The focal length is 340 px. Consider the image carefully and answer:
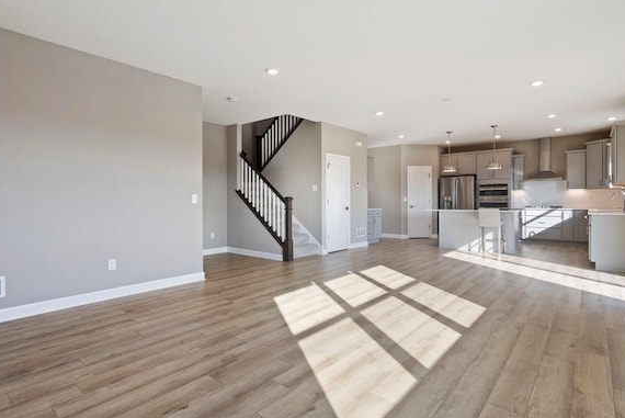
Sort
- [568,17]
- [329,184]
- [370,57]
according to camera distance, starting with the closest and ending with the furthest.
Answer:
[568,17], [370,57], [329,184]

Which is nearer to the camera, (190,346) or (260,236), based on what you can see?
(190,346)

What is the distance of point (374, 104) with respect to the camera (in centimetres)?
581

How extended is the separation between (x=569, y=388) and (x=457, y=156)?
8.66 m

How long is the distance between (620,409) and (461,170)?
8656mm

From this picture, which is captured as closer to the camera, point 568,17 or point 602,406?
point 602,406

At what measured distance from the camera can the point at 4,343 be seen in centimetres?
270

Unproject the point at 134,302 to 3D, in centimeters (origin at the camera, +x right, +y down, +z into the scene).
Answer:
(-198, 103, 377)

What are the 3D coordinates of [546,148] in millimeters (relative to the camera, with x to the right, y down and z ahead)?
(6147, -1587, 9115)

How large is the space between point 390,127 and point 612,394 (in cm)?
635

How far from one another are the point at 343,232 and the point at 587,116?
5311mm

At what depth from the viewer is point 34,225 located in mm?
3360

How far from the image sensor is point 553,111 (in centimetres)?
638

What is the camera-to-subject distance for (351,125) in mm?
7387

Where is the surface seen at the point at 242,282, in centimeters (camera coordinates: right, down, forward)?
(-96, 100, 468)

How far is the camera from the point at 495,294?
406cm

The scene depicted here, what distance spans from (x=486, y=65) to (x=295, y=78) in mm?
2335

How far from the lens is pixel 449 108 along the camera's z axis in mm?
6066

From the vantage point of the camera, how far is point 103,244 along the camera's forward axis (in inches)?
151

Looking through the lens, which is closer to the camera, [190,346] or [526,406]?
[526,406]

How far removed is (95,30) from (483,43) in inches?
151

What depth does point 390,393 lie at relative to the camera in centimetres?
201

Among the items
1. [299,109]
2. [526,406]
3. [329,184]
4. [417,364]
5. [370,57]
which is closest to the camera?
[526,406]
